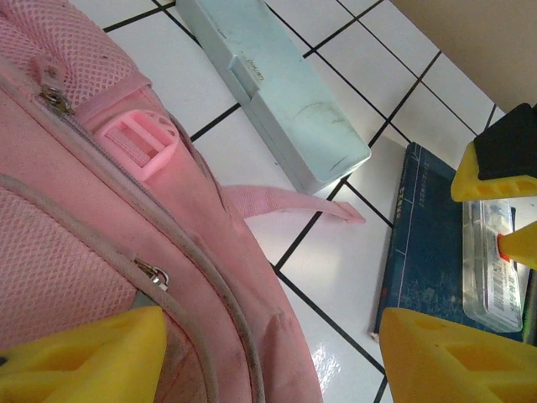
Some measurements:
Q: In OpenGL-style texture coordinates with v = 0 at the bottom of the image, which has the greater v, the book seen at (422, 281) or the pink strap seen at (254, 201)?
A: the pink strap
Q: If you stuck a marker halfway between the pink strap seen at (254, 201) and the book seen at (422, 281), which side of the marker would the book seen at (422, 281) be on, left or right?
A: right
Q: In Hebrew reading order, which of the pink strap seen at (254, 201) or the book seen at (422, 281) would be read last?
A: the pink strap
